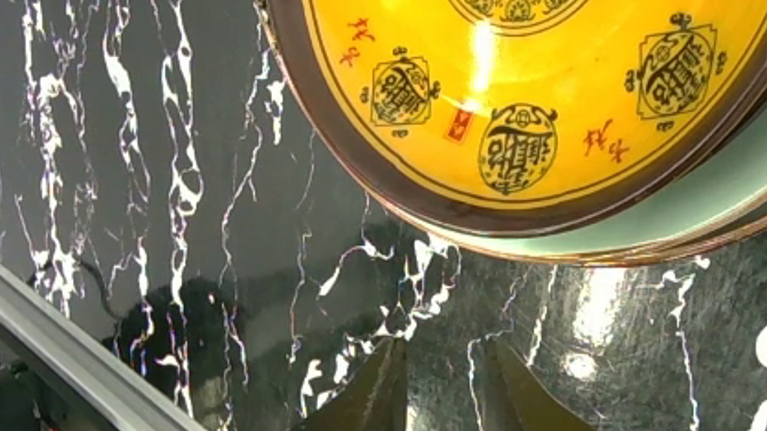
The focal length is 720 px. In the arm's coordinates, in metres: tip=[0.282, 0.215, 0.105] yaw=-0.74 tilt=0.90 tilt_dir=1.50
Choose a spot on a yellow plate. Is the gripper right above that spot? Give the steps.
Yellow plate: at (531, 10)
Going straight down, the gripper lands at: (634, 272)
Error right in the picture ≈ -0.005 m
Error up in the picture ≈ 0.072 m
Picture right, in the arm's axes = (cos(yaw), sin(yaw)) = (cos(-0.74), sin(-0.74)) = (0.738, -0.674)
Picture up, in the arm's axes = (-sin(yaw), cos(yaw)) = (0.674, 0.738)
Move = error right · picture right + error up · picture up = -0.005 · (0.738, -0.674) + 0.072 · (0.674, 0.738) = (0.045, 0.057) m
Target = tip + move = (0.282, 0.215) + (0.045, 0.057) = (0.327, 0.272) m
Length of the move = √(0.045² + 0.057²) = 0.073 m
Lined up (within 0.02 m)? 0.073 ≥ 0.02, so no
